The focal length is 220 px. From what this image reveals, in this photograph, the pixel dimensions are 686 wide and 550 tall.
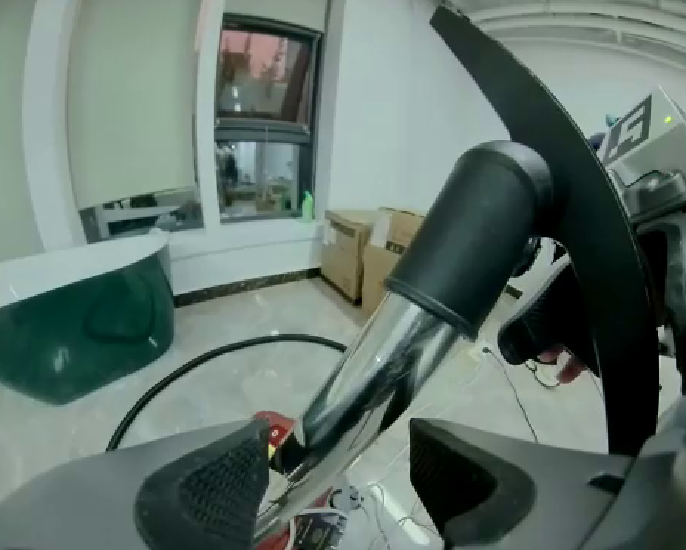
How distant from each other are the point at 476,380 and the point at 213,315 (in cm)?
151.7

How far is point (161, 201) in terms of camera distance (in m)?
1.251

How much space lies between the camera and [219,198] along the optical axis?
142.6 centimetres

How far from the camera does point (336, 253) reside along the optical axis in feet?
4.926

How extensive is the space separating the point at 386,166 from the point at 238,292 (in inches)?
58.98

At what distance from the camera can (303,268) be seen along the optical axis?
1.728 metres

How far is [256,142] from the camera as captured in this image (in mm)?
1430

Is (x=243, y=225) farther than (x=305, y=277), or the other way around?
(x=305, y=277)

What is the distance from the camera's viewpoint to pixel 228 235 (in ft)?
4.329

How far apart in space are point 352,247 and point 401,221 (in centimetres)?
38.1

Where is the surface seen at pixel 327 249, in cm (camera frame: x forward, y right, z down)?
(159.2, -11.0, -18.5)

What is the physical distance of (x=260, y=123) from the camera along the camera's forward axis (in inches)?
54.28

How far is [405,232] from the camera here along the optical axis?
99.6cm

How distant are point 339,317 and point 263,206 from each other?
101.1 cm

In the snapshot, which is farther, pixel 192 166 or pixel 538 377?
pixel 192 166

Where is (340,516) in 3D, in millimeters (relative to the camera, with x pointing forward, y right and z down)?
(241, -3, 397)

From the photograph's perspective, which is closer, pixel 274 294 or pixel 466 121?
pixel 274 294
